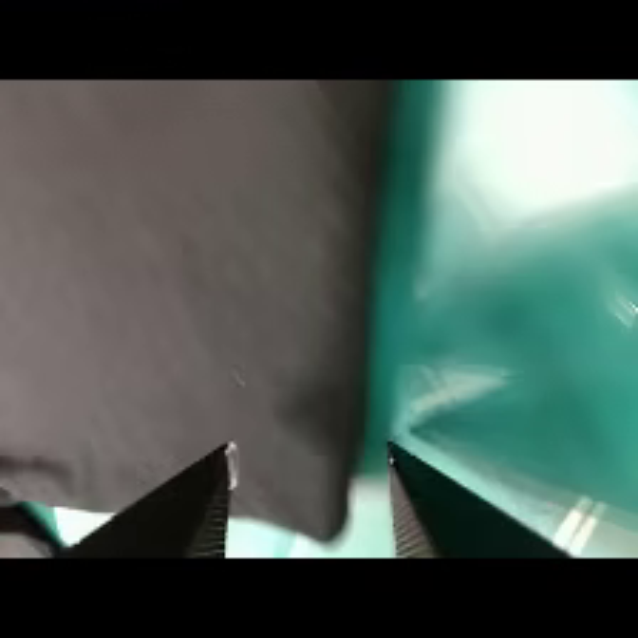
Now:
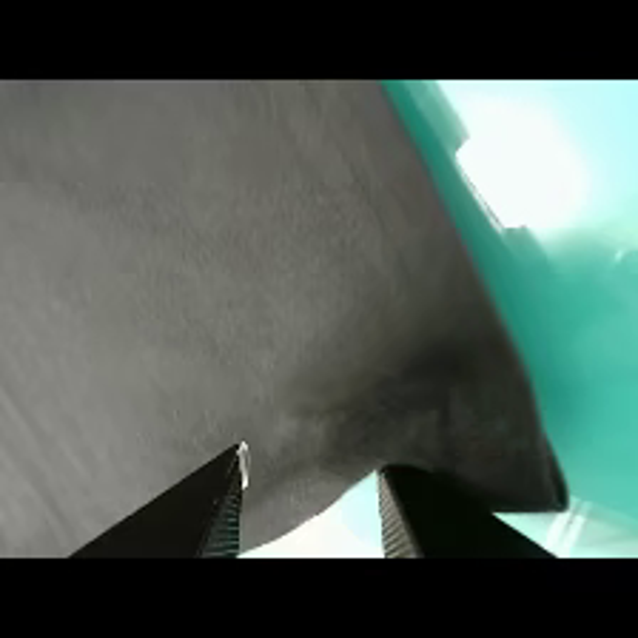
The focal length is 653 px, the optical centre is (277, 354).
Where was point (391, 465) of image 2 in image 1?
on the gripper
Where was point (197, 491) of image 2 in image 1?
on the gripper
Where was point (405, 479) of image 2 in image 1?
on the gripper
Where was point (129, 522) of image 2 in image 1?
on the gripper
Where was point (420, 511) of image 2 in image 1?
on the gripper
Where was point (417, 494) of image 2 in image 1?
on the gripper
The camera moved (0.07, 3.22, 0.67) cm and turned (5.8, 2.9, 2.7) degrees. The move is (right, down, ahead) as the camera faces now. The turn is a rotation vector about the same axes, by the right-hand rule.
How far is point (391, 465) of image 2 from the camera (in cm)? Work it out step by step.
Match in image 1: it moves with the camera, so can't triangulate
Depth by eye ≈ 15.0 cm
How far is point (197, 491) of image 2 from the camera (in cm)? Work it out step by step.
Match in image 1: it moves with the camera, so can't triangulate
Depth by eye ≈ 13.4 cm
